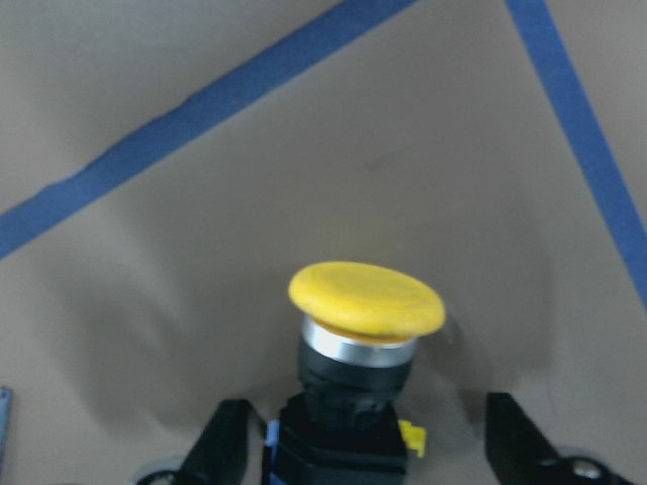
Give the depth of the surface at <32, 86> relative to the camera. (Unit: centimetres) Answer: That's 12.2 centimetres.
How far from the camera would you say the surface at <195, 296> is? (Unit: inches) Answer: That's 5.3 inches.
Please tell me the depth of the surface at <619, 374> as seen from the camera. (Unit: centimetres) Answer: Approximately 14.9 centimetres.
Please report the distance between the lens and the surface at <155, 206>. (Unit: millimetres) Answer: It's roughly 130 millimetres from the lens.
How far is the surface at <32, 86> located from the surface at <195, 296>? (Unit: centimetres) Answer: It's about 7.0 centimetres.
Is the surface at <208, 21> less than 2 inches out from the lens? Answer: no
